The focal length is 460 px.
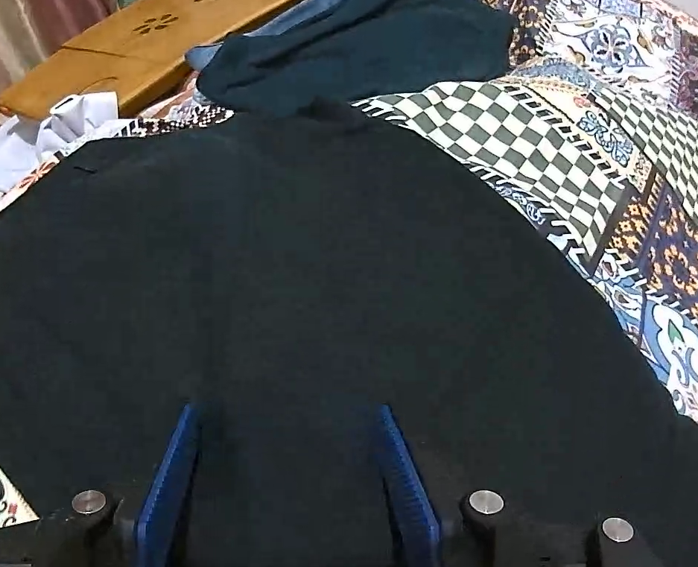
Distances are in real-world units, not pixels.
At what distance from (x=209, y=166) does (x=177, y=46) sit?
48.4 cm

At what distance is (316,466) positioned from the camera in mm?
119

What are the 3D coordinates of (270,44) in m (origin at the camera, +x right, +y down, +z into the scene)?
(-0.075, -0.255, 0.438)

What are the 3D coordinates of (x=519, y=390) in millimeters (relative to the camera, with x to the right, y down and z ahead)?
(59, 35, 146)

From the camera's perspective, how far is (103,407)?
0.413 ft

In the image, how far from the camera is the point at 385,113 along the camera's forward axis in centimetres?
28.2

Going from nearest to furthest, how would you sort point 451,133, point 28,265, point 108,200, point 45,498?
point 45,498
point 28,265
point 108,200
point 451,133

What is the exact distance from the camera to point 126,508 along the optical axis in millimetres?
70

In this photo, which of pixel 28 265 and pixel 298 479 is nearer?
pixel 298 479

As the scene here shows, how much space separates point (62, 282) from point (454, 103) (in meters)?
0.28

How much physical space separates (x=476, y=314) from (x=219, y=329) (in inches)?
3.61

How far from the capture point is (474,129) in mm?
300

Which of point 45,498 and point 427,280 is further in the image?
point 427,280

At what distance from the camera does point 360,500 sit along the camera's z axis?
11.2cm

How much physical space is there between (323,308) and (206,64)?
1.359 ft

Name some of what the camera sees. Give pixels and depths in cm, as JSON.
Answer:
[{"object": "pants", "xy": [260, 272], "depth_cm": 17.0}, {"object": "wooden tray", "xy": [155, 40], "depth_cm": 58.8}, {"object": "teal garment", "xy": [371, 26], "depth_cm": 45.0}]

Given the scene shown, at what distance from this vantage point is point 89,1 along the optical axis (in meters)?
1.21

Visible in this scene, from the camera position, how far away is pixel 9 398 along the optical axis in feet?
0.40
